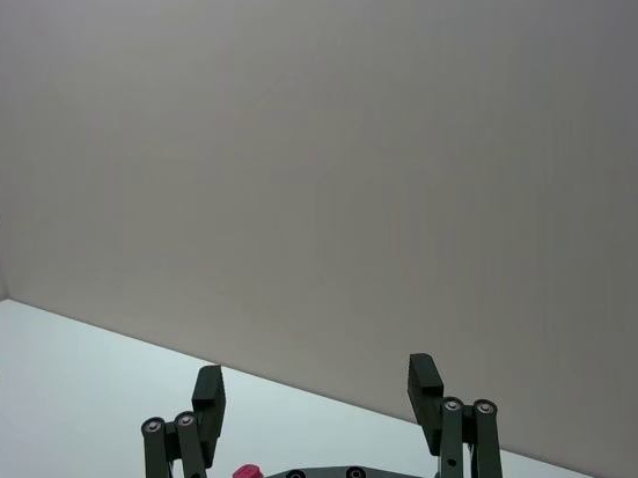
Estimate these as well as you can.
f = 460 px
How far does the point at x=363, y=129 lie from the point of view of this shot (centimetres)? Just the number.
42.3
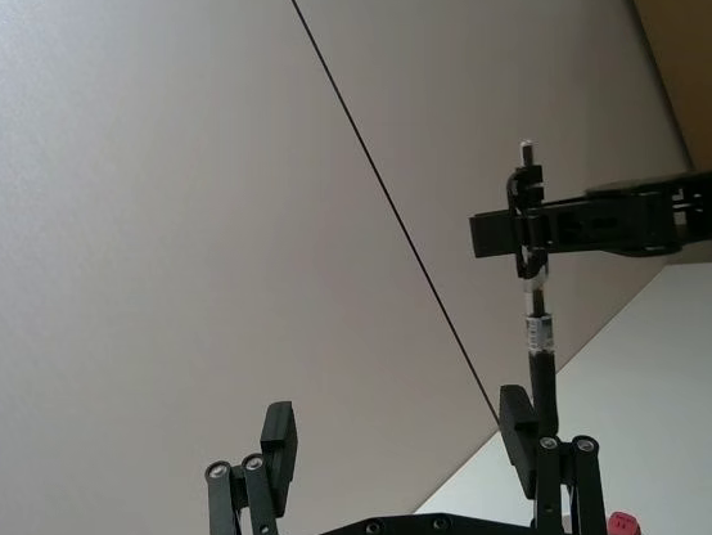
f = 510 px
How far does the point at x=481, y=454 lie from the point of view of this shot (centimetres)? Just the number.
60.2
